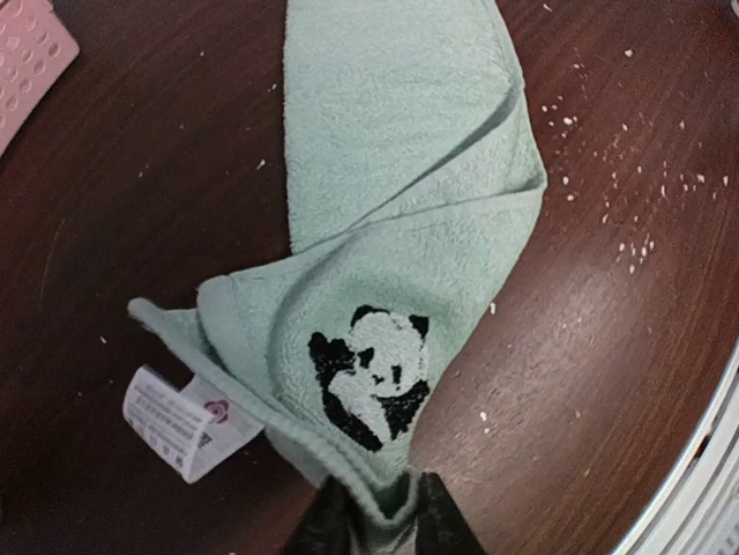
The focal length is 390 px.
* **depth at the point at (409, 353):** 15.5 cm.
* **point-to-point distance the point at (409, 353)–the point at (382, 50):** 16.6 cm.
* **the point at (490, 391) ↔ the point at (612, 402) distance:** 7.2 cm.
